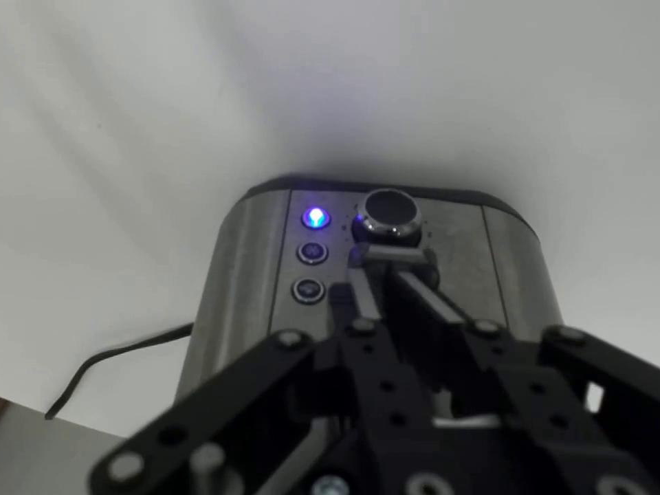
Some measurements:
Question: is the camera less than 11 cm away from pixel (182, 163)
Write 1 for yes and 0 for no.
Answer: 0

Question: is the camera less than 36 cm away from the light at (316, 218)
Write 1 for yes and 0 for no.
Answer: 1

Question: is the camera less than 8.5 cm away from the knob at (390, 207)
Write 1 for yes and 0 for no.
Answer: 0

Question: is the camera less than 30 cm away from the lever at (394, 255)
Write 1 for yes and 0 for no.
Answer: 1

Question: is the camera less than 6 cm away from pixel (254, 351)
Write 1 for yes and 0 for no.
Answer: 0

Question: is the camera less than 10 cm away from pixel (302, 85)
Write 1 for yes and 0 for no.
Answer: 0

